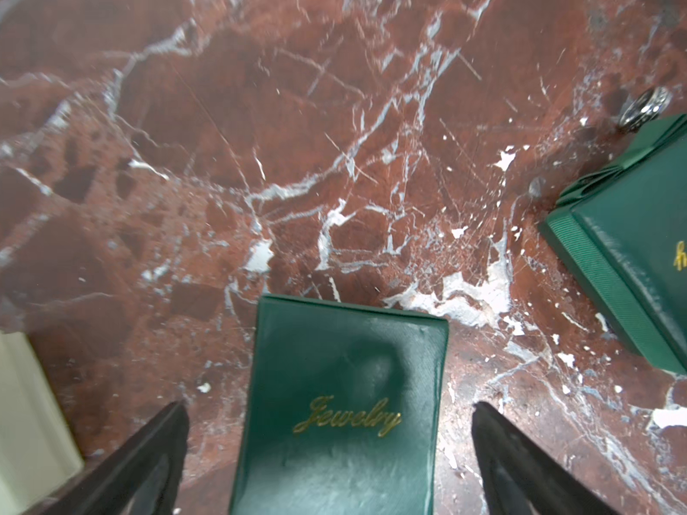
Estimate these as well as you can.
which direction should the robot hand go, and how much, to face the marble at 176,155 straight on
Give it in cm. Use a full sentence.
Before approaching the marble at 176,155, the arm must first move 10.0 cm to the left and 5.7 cm up.
What distance along the pointing axis separates the jaws from the marble at 176,155? Give it in cm. Use a full sentence.
Measured along the approach axis, the fingertips are short of the marble at 176,155 by 13.1 cm.
